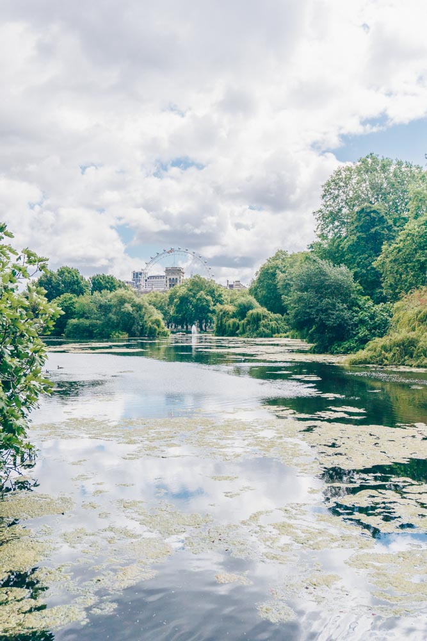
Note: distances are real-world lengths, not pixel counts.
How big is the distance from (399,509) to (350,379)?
14.7 metres

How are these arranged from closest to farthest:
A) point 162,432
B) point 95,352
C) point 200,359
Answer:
point 162,432, point 200,359, point 95,352

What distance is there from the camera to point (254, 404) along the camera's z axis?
1468 cm

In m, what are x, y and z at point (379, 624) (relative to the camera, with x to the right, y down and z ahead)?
(1.30, 2.38, 3.99)

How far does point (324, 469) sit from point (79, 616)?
489 centimetres

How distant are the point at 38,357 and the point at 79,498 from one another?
2039mm

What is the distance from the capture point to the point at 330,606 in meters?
4.20

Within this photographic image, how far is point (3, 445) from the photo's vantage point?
239 inches

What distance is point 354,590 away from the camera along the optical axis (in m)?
4.45

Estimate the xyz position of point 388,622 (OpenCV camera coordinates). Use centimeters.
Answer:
(138, 238, 401)

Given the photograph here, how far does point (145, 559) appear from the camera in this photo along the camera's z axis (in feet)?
16.6

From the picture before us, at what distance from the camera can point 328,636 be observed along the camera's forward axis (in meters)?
3.85

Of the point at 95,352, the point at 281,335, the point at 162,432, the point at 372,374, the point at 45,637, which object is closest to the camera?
the point at 45,637

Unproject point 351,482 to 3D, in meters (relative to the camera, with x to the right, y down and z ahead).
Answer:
(2.01, 2.35, 7.39)

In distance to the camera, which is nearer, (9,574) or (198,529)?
(9,574)

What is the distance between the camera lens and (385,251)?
119 ft

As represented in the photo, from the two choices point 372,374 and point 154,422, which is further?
point 372,374

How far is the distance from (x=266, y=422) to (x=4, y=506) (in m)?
6.69

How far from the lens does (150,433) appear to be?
10.8 meters

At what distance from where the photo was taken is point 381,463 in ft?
27.5

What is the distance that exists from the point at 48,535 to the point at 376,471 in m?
4.95

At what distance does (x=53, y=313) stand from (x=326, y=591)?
4363mm

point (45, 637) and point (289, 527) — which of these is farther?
point (289, 527)
